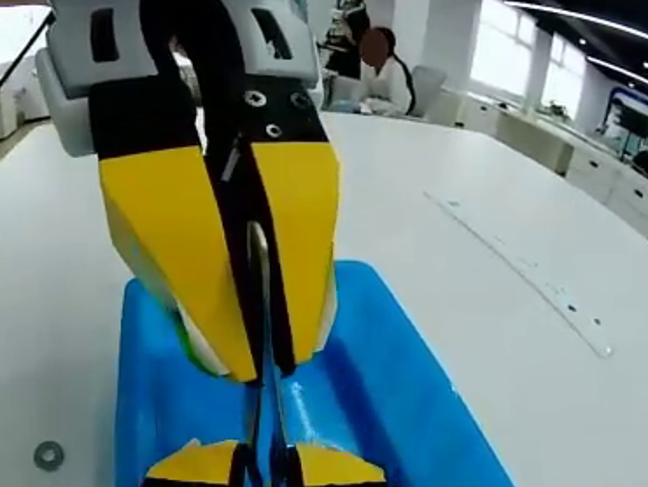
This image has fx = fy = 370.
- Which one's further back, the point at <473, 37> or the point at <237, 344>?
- The point at <473, 37>.
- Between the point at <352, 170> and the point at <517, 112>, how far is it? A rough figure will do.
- 294 cm.
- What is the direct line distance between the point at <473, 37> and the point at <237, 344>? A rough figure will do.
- 489 cm.
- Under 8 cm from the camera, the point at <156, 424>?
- No.
